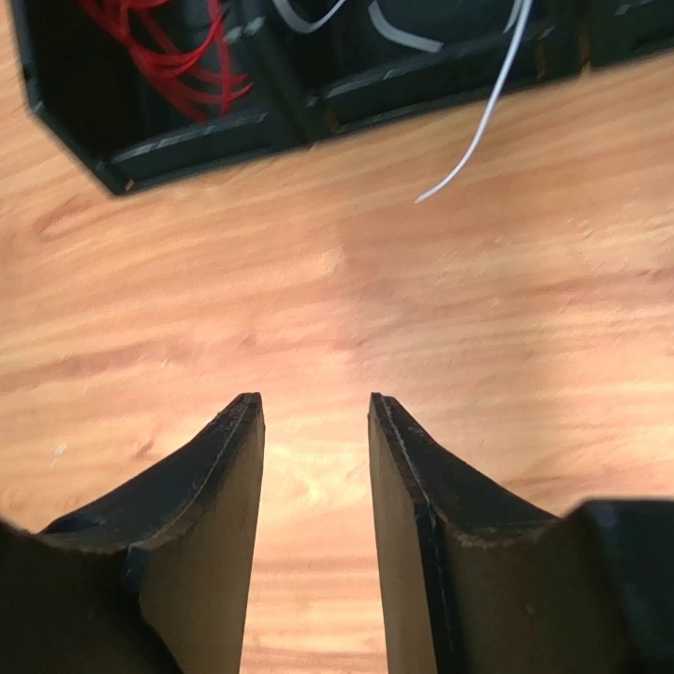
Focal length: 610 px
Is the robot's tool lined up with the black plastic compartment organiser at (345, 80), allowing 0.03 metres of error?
yes

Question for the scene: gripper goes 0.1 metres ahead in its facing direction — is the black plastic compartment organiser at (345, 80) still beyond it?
yes

